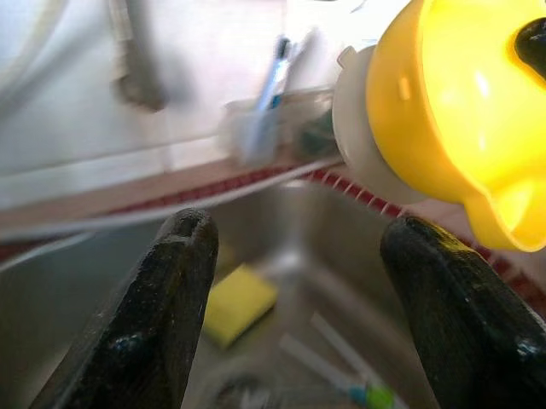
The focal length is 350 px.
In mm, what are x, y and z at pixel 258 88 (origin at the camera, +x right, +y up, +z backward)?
(-24, 160, -485)

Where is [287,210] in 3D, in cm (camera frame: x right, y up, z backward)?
(1.6, -1.2, -46.6)

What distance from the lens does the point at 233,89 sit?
465mm

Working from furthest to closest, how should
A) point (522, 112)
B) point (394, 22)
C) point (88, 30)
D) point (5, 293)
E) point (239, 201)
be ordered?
point (239, 201), point (88, 30), point (5, 293), point (522, 112), point (394, 22)

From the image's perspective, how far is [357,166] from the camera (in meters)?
0.193

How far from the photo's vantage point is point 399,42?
0.463 ft

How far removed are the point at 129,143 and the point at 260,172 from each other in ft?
0.544

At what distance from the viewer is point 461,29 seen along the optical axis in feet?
0.579

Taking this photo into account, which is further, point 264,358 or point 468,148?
point 264,358

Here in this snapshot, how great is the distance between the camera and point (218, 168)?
1.544 ft

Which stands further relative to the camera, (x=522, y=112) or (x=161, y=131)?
(x=161, y=131)

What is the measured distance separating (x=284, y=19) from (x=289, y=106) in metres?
0.127

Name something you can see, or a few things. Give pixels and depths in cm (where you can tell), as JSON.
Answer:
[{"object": "yellow bowl", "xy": [461, 112]}, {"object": "yellow sponge", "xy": [240, 302], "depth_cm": 42.9}]

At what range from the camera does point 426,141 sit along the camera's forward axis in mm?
141

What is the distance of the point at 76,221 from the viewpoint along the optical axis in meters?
0.340

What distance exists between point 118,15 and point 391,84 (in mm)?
302

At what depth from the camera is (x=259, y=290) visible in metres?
0.444

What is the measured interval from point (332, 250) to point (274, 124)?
18.3 cm
